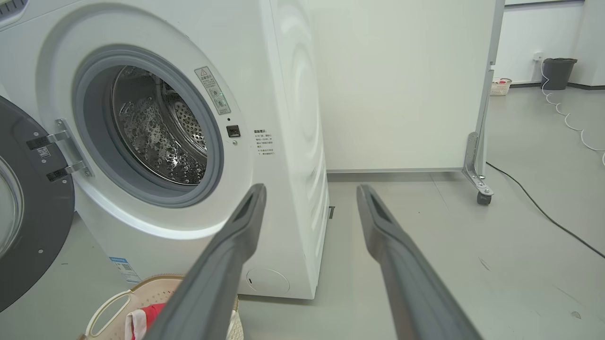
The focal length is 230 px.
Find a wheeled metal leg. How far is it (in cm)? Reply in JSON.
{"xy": [469, 170], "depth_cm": 92.6}
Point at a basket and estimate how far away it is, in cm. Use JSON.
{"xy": [152, 292], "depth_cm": 52.0}
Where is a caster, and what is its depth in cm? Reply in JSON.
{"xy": [484, 199], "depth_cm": 80.6}
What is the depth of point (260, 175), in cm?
40.3
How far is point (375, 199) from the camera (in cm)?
9.4
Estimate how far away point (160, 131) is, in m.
0.671
